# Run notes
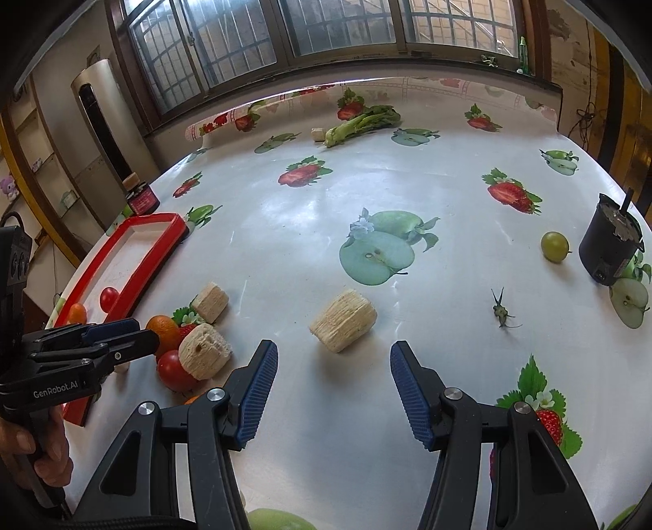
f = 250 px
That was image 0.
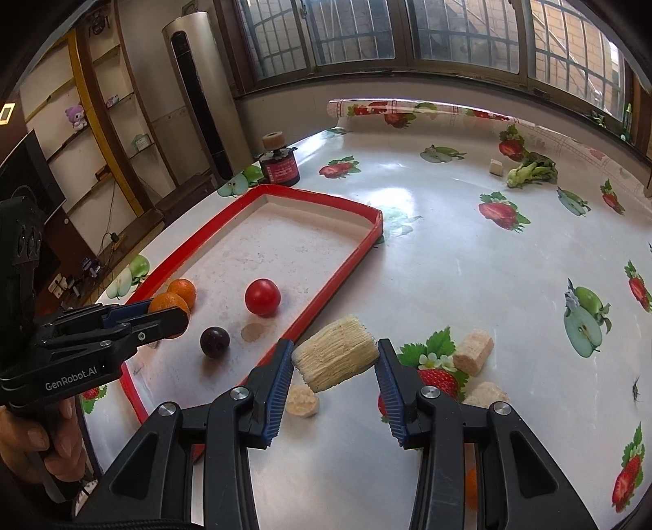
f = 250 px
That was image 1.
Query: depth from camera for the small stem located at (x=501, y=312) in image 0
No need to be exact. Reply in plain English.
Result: I'd say 145 mm.
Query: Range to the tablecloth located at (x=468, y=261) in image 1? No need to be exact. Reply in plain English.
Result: 225 mm, roughly.
